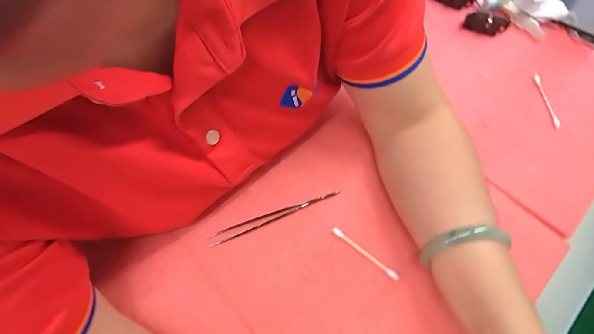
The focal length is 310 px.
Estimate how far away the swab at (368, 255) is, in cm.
29.5
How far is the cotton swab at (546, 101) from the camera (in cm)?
36.9
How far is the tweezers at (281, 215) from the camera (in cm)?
31.2
